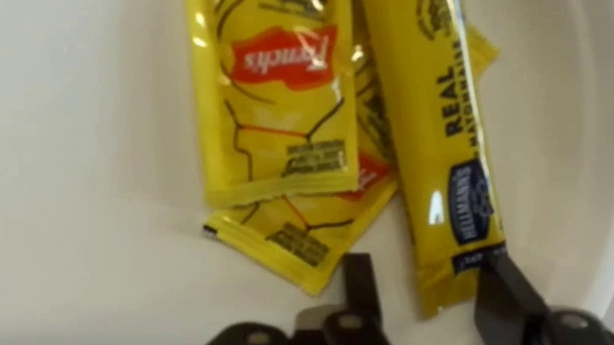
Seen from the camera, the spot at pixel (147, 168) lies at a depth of 151 mm.
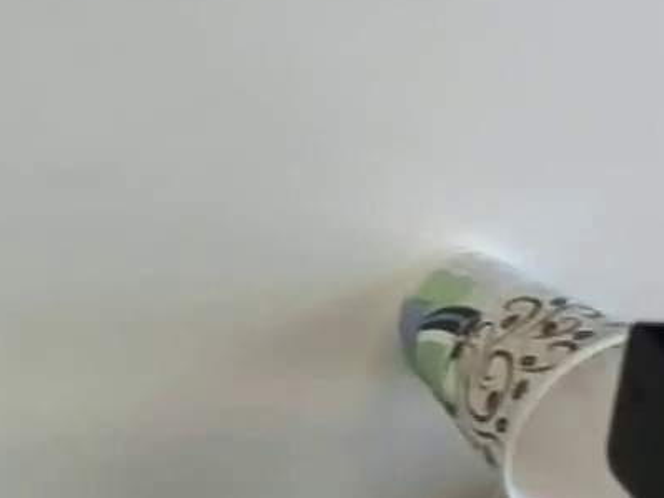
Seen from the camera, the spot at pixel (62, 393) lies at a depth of 497 mm.
